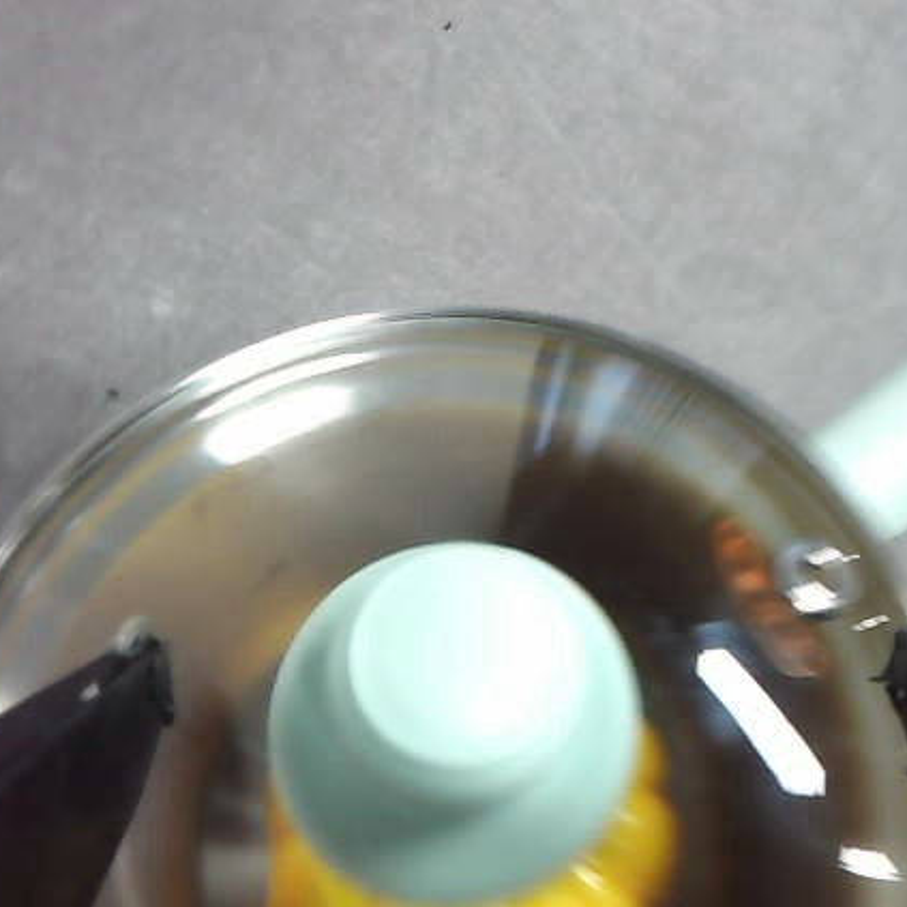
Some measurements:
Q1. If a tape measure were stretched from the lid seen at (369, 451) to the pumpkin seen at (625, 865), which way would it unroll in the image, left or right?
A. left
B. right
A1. B.

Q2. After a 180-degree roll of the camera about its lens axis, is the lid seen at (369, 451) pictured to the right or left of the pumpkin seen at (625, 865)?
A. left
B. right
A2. B.

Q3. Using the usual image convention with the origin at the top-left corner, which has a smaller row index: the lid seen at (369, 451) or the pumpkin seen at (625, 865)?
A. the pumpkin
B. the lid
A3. B.

